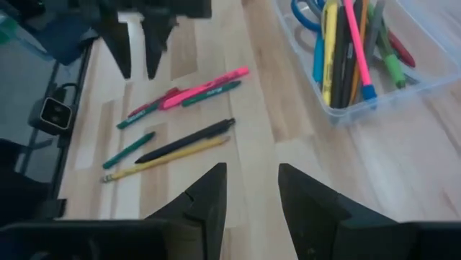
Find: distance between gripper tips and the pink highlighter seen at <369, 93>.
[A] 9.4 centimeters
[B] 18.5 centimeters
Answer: [B] 18.5 centimeters
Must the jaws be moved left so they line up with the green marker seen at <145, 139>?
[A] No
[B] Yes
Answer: [B] Yes
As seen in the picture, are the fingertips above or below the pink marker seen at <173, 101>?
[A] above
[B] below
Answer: [B] below
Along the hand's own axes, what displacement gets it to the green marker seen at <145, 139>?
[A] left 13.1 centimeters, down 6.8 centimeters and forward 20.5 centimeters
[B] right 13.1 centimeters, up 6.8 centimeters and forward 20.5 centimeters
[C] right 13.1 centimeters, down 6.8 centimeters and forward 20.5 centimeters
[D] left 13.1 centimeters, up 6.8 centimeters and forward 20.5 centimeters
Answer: [A] left 13.1 centimeters, down 6.8 centimeters and forward 20.5 centimeters
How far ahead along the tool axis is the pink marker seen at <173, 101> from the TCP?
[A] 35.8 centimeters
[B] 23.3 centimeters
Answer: [B] 23.3 centimeters
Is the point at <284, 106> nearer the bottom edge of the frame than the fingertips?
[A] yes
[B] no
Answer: [B] no
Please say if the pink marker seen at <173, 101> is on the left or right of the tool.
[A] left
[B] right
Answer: [A] left
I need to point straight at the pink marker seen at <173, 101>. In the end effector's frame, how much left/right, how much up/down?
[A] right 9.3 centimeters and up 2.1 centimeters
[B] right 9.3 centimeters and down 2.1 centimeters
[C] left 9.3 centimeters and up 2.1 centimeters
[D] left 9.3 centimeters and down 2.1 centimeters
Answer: [D] left 9.3 centimeters and down 2.1 centimeters
